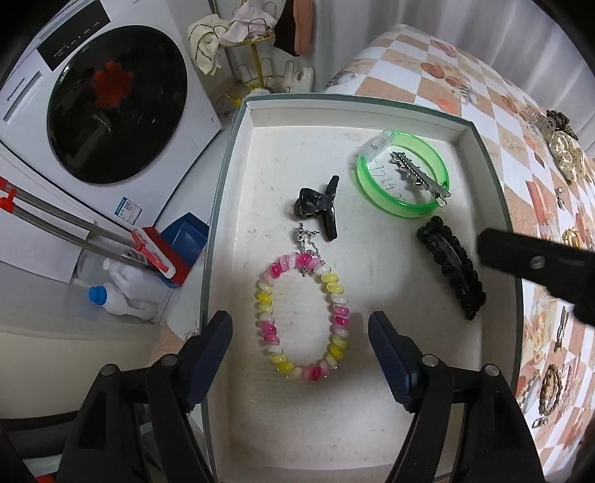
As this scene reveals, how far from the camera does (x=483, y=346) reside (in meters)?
0.12

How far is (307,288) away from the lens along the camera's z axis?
145 millimetres

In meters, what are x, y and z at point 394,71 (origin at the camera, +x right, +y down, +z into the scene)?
(0.126, -0.243, 0.215)

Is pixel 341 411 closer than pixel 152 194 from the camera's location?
Yes

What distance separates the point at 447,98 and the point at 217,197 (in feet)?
1.00

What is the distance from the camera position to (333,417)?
12.2cm

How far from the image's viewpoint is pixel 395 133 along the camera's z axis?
161 mm

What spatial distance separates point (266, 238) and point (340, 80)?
0.714ft

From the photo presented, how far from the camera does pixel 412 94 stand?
0.20 metres

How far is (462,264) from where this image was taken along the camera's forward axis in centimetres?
13.7

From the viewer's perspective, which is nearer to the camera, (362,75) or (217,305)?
(217,305)

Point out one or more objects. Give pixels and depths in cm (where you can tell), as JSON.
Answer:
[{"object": "green bangle", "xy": [402, 175]}, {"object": "white tray", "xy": [238, 156], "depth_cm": 15.8}, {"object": "washing machine", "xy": [112, 104]}, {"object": "pink-and-yellow bead bracelet", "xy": [302, 316]}, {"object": "silver clip", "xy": [420, 175], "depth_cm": 14.9}, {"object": "black beaded barrette", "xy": [452, 266], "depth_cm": 13.7}]

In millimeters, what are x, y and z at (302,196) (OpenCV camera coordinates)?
(2, -35, 138)

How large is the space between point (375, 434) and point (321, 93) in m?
0.26

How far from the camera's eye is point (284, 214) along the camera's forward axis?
0.16 meters

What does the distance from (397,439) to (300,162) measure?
225 mm

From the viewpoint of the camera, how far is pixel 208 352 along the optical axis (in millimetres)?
79
